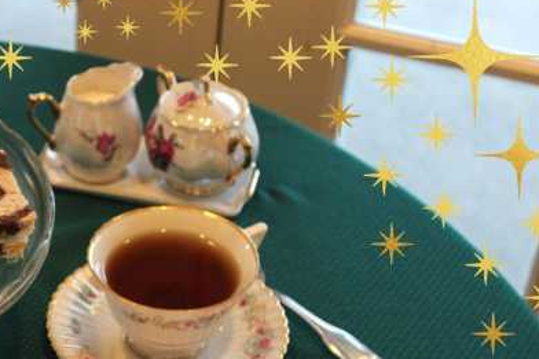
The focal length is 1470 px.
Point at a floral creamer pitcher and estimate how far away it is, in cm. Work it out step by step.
Pixel: (95, 121)
Edges: (79, 179), (112, 63)
Apparent span = sqrt((112 - 79)^2 + (179 - 63)^2) = 121 px
True span ≈ 8.0 cm
Depth = focal length * true span / apparent span = 1470 * 8.0 / 121 = 97.2 cm
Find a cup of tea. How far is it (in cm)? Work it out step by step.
Pixel: (173, 275)
Edges: (109, 303), (266, 231)
Apparent span = sqrt((266 - 109)^2 + (303 - 231)^2) = 173 px
True span ≈ 10.2 cm
Depth = focal length * true span / apparent span = 1470 * 10.2 / 173 = 86.7 cm
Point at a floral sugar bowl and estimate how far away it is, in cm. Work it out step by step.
Pixel: (200, 135)
Edges: (161, 68), (224, 189)
Apparent span = sqrt((224 - 161)^2 + (189 - 68)^2) = 136 px
True span ≈ 9.0 cm
Depth = focal length * true span / apparent span = 1470 * 9.0 / 136 = 97.3 cm
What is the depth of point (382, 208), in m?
0.99
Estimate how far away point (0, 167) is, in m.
0.89
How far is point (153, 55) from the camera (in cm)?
110.2
